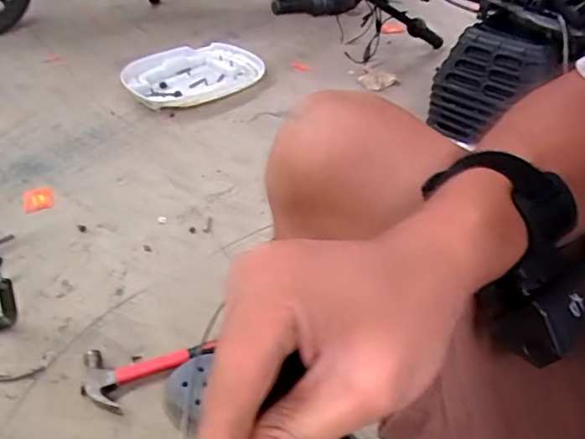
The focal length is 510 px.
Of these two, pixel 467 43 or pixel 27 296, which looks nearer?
pixel 27 296

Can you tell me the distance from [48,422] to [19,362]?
11.7cm

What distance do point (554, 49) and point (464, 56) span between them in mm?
172

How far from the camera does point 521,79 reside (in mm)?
1016

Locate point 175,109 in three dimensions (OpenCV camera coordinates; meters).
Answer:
(-0.286, -0.270, 1.240)

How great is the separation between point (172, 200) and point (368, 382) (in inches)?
35.19

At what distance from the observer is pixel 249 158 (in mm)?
1087

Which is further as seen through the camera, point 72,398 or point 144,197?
point 144,197

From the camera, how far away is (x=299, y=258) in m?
0.169

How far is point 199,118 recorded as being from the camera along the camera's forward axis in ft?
4.021

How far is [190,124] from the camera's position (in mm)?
1220

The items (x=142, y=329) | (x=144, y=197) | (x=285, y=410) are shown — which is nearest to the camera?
(x=285, y=410)

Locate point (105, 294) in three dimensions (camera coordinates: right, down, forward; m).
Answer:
(-0.305, 0.122, 0.825)

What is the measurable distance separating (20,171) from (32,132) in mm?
162

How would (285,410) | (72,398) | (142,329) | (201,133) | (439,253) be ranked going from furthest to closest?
(201,133) > (142,329) > (72,398) > (439,253) > (285,410)

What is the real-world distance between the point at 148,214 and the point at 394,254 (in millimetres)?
850

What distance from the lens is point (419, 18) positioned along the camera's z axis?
57.25 inches

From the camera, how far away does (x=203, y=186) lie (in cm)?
104.2

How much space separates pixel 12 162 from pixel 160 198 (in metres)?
0.341

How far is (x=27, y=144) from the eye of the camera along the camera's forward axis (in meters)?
1.134

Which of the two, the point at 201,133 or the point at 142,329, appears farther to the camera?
the point at 201,133

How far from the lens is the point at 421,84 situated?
1.352 m

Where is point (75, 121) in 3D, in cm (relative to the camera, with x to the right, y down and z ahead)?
(-53.6, -24.3, 124.7)
